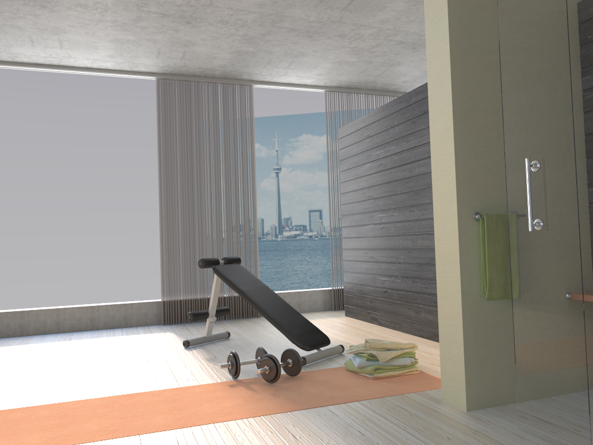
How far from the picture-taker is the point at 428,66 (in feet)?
9.01

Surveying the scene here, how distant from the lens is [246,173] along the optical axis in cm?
599

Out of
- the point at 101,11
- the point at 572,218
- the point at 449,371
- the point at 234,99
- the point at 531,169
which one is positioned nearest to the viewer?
the point at 572,218

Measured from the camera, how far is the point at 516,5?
2190mm

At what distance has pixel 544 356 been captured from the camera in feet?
6.84

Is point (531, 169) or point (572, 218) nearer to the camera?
point (572, 218)

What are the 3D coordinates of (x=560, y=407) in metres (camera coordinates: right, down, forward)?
(1.04, 0.73, 2.02)

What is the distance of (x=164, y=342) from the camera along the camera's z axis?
4.60 m

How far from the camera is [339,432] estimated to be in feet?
7.53

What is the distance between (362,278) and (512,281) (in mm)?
3208

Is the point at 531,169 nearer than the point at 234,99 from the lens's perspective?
Yes

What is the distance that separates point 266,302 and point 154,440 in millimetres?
1791

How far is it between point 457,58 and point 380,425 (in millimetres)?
1827

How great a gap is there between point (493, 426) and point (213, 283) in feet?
8.76

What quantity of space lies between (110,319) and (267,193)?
30710 mm

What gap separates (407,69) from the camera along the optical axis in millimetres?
5826

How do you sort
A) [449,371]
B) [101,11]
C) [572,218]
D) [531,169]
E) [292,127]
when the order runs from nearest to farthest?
1. [572,218]
2. [531,169]
3. [449,371]
4. [101,11]
5. [292,127]

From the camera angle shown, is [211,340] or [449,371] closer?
[449,371]

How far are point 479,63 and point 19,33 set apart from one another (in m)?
3.93

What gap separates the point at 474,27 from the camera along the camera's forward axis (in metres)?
2.64

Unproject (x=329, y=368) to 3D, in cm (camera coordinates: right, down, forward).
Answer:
(22, 98, 344)

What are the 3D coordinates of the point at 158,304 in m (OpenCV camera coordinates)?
(-1.52, 0.90, 5.66)

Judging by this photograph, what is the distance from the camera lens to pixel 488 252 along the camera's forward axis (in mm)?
2521
